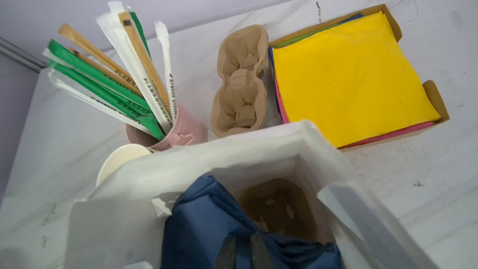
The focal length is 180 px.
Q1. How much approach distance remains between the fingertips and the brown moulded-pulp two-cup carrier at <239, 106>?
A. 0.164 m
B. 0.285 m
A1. B. 0.285 m

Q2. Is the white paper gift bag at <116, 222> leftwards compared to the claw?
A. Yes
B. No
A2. A. Yes

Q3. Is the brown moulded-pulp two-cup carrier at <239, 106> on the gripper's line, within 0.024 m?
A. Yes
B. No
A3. A. Yes

